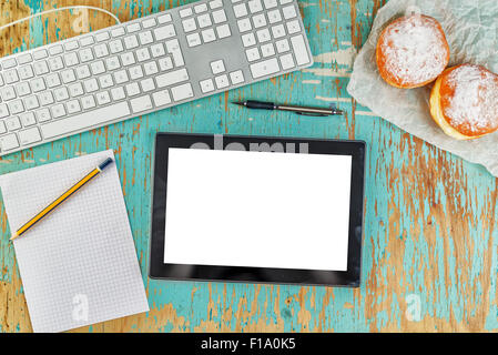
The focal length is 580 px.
The yellow pencil width? Answer: ~7 mm
The powdered sugar donut at [412, 51] width? Answer: ~86 mm
Which thing is bigger actually, the keyboard key at [85, 120] or the black pen? Answer: the black pen
Which one is physically bigger: the yellow pencil, or the digital tablet? Answer: the digital tablet
At what distance from the camera does the black pen appear? Answer: ~689 mm
